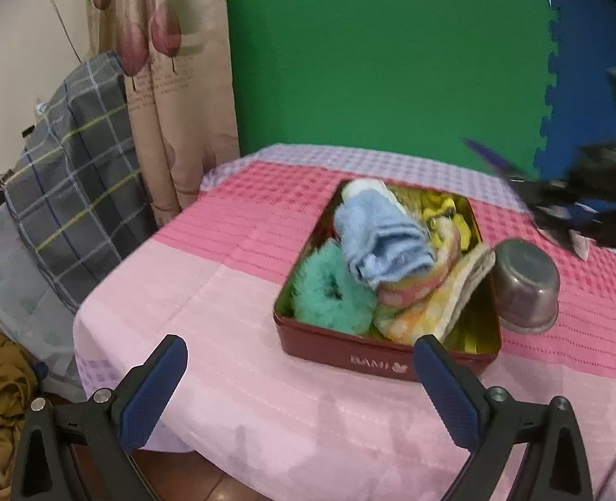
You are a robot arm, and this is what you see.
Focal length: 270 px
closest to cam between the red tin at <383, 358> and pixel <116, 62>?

The red tin at <383, 358>.

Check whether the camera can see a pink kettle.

No.

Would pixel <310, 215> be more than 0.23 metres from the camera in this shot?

Yes.

